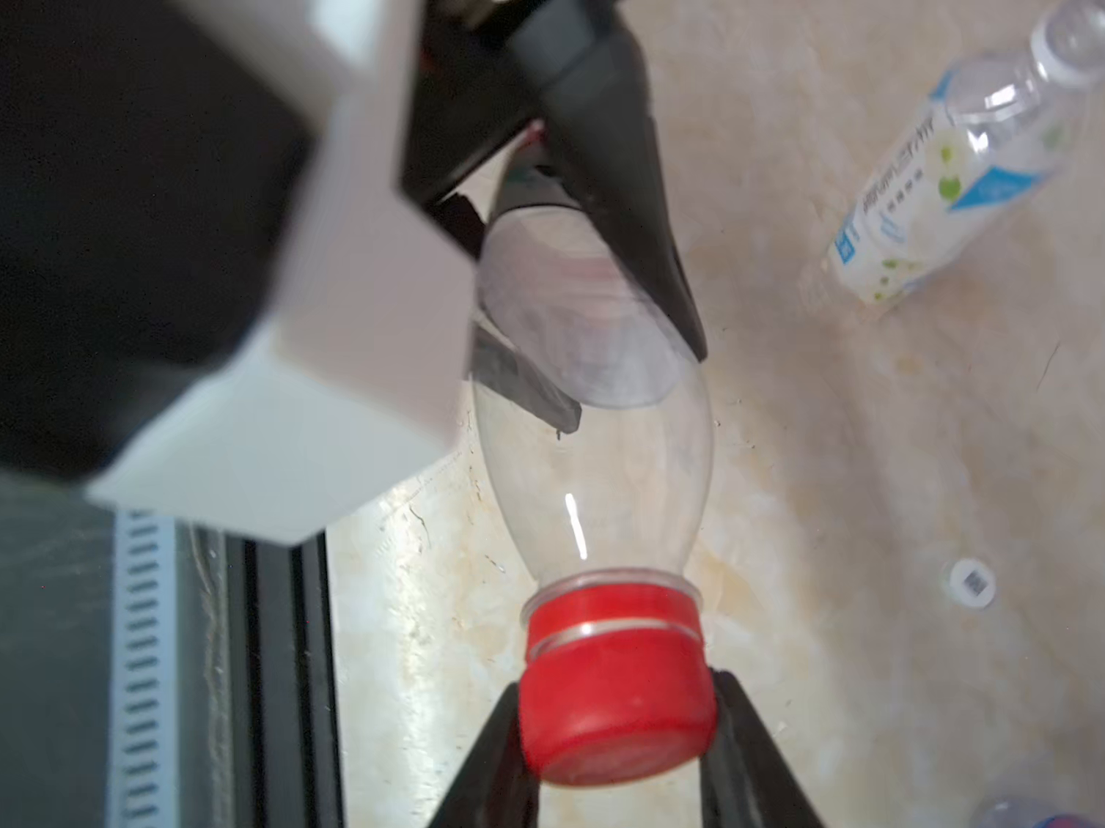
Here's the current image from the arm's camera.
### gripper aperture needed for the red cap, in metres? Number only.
0.03

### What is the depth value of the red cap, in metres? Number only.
0.07

